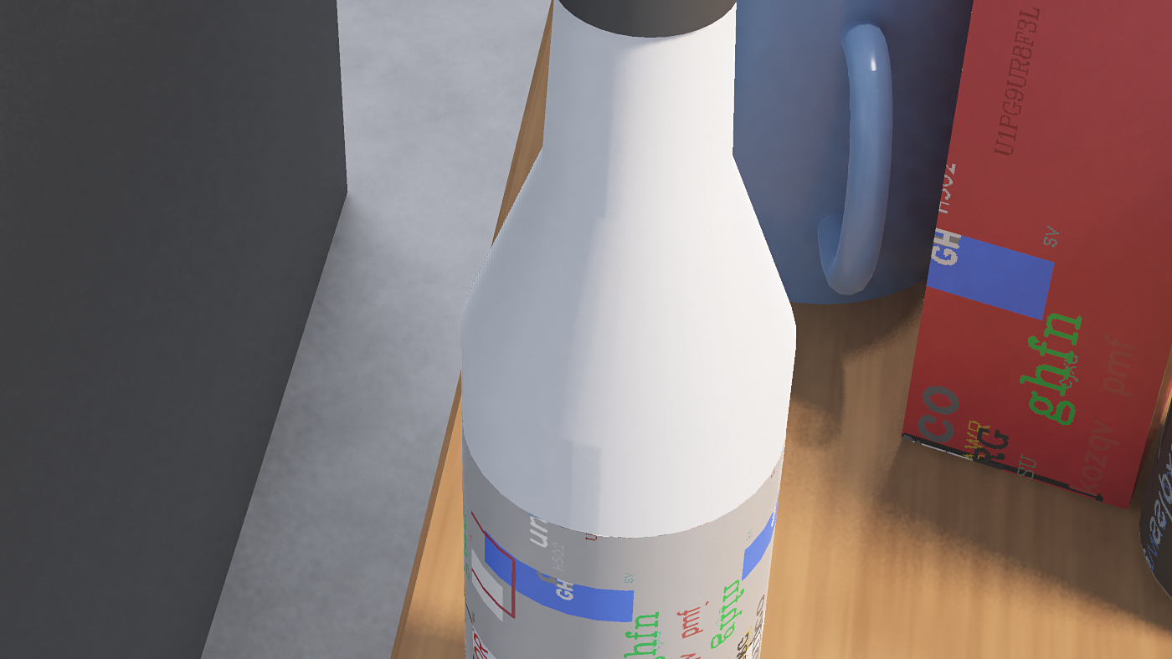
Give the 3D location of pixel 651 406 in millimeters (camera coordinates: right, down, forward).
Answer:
(11, 13, 416)

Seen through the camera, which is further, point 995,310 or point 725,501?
point 995,310

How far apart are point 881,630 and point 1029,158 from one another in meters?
0.115

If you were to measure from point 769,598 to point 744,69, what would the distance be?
0.424ft

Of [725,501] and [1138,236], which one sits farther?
[1138,236]

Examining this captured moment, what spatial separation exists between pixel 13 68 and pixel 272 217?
58.6 cm

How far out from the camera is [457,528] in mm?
587

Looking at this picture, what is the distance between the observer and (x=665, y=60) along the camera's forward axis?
380 mm

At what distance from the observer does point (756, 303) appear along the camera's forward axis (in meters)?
0.421

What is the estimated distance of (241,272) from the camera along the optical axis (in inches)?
63.68

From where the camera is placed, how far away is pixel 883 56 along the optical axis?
571mm

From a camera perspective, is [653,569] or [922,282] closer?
[653,569]

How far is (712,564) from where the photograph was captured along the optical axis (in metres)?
0.447

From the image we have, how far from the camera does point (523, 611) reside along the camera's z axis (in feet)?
1.504

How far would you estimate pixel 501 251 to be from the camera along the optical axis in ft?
1.391

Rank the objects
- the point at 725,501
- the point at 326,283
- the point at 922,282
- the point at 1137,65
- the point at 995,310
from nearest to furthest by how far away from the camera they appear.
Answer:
1. the point at 725,501
2. the point at 1137,65
3. the point at 995,310
4. the point at 922,282
5. the point at 326,283

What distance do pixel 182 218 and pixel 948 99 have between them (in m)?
0.899

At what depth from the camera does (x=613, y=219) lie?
0.402 meters

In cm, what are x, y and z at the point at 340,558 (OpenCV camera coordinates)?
(-16.9, 15.7, 169.0)

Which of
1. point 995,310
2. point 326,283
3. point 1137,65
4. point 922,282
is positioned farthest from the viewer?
point 326,283

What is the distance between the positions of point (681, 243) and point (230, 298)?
1.215 meters

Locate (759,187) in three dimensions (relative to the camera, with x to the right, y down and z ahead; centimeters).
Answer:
(4.4, -3.6, 62.4)

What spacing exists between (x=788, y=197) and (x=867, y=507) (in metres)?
0.083
